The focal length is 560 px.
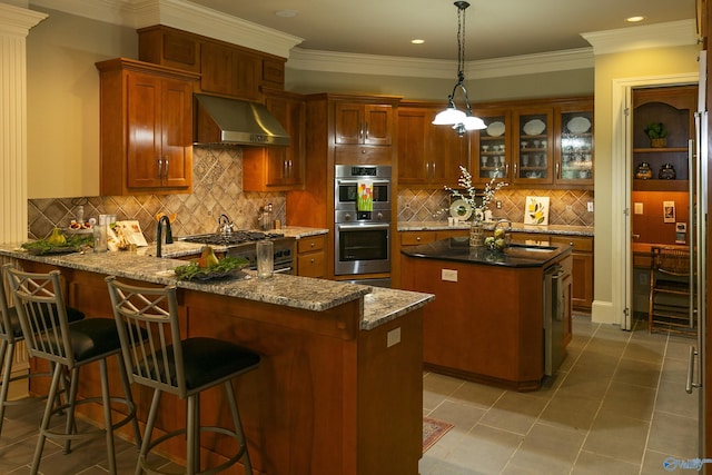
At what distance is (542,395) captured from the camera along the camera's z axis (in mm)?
3920

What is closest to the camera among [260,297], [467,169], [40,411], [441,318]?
[260,297]

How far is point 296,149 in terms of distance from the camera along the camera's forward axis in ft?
20.2

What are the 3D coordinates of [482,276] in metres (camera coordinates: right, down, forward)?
(0.90, 0.28, 4.03)

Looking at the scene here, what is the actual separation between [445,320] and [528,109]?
353 centimetres

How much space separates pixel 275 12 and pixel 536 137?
339 centimetres

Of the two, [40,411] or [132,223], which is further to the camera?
[132,223]

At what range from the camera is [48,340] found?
108 inches

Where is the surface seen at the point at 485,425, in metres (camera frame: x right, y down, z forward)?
(0.79, 1.15, 3.46)

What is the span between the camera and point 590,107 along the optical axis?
249 inches

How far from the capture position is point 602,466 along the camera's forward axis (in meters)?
2.97

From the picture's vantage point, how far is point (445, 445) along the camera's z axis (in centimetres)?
321

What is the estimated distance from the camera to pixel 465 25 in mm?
5449

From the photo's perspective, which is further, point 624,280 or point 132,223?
point 624,280

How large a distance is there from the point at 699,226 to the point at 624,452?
159 cm

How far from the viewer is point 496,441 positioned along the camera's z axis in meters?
3.27

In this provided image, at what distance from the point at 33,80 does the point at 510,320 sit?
151 inches

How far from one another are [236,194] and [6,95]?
2311 millimetres

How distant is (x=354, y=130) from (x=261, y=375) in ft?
13.4

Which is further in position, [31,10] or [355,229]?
[355,229]

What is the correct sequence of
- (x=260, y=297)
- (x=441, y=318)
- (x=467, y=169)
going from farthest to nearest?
(x=467, y=169) → (x=441, y=318) → (x=260, y=297)

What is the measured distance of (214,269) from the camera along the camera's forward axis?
8.37ft

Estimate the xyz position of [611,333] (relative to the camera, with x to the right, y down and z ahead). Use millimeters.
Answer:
(2477, 928, 5480)
